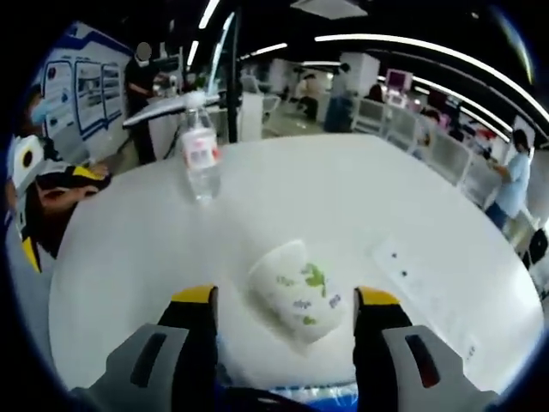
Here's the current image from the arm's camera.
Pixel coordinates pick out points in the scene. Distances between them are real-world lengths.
The segment joining the spot at (209, 328) and the spot at (308, 263) has a length of 98 mm.
Comparing the white table at pixel (360, 197) and the paper cup at pixel (298, 293), the more distant object is the white table.
The spot at (151, 189) appears at a camera distance of 308 mm.
The depth at the spot at (308, 263) is 146 mm.
The spot at (286, 194) has a depth from the camera of 323 mm.
From where the picture was taken, the spot at (262, 208) is about 289 mm away.
Comparing the spot at (329, 221) with the spot at (390, 303), the nearer to the camera is the spot at (390, 303).
Looking through the camera, the spot at (209, 328) is about 65 mm away.
